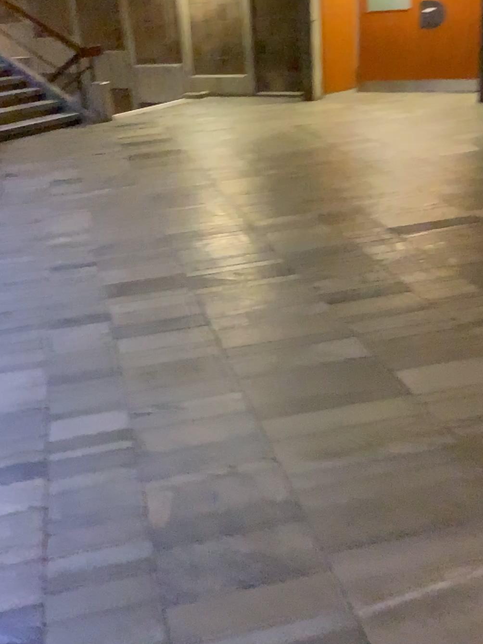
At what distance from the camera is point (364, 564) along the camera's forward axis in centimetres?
203

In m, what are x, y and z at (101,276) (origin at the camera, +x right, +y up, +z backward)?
(-0.80, 0.26, -4.37)

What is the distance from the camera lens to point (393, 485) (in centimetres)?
235

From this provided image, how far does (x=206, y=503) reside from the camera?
2.34 m

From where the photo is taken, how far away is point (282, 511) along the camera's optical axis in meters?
2.28

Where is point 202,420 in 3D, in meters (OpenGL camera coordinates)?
(-0.14, -0.36, -2.79)

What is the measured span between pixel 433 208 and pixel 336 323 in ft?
5.81

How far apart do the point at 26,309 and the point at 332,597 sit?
258 cm

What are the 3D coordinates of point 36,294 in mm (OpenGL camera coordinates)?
(-1120, 151, -4170)

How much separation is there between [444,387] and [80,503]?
1.40 meters

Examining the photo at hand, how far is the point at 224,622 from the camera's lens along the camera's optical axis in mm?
1888

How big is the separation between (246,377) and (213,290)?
1010 millimetres

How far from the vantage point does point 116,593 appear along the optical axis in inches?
79.0

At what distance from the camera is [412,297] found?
12.1ft

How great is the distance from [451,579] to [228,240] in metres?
3.08

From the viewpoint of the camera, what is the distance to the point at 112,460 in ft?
8.50

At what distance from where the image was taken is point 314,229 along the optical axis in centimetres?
475
